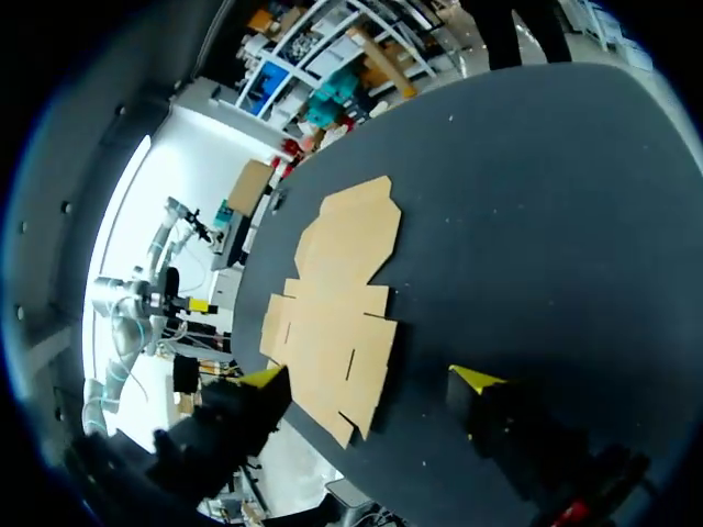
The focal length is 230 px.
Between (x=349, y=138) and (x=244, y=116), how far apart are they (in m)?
3.42

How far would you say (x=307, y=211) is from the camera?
52.8cm

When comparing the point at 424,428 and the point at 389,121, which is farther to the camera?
the point at 389,121

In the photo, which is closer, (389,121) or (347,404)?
(347,404)

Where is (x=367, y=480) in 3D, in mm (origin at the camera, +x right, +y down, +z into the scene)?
(-1, 251, 211)

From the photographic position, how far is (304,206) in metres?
0.55

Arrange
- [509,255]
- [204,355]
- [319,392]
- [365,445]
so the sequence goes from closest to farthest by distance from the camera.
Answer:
[509,255] → [365,445] → [319,392] → [204,355]

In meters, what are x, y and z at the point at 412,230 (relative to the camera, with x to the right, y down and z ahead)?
(0.056, -0.065, 0.280)

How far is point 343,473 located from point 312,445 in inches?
3.16

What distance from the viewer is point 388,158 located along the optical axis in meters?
0.36

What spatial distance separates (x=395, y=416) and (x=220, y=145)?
3858 mm

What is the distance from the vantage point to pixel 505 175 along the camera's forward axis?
0.20 meters

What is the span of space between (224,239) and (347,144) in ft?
5.01

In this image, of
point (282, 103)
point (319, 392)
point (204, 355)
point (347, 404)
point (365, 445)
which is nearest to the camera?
point (365, 445)

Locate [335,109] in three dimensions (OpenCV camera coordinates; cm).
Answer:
(-37.5, -199.2, 208.3)

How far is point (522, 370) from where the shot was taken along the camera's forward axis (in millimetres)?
151

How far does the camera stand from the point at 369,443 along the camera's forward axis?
23.0 cm

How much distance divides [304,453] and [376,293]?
1.82m

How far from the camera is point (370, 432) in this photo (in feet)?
0.77

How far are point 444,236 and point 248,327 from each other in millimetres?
597

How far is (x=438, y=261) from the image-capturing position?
242 mm

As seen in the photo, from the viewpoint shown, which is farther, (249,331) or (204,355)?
(204,355)

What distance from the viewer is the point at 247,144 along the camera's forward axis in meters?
2.73
